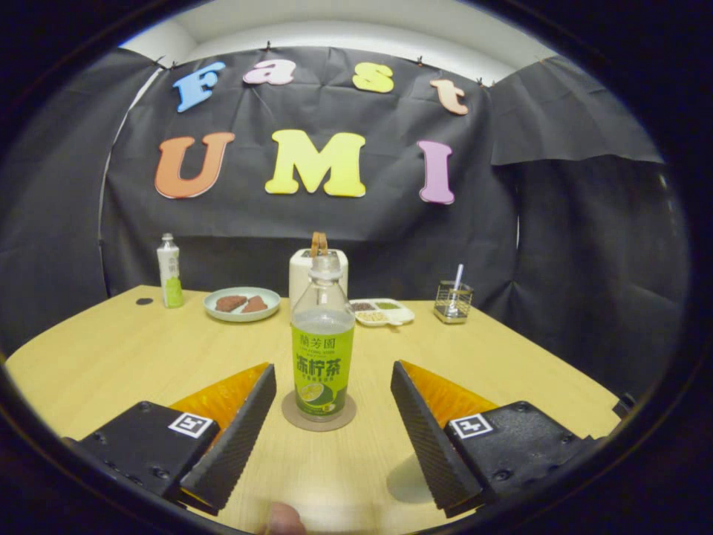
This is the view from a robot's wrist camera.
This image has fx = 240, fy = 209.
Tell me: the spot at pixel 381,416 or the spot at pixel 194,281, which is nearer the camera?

spot at pixel 381,416

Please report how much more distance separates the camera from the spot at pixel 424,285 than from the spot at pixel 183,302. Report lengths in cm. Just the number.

32.0

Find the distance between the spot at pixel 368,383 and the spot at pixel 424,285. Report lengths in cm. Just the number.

61.5

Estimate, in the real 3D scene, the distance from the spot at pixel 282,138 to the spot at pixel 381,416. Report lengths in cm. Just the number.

90.8

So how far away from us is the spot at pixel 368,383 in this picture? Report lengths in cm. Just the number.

30.7

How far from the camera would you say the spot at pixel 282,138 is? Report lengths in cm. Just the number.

69.5

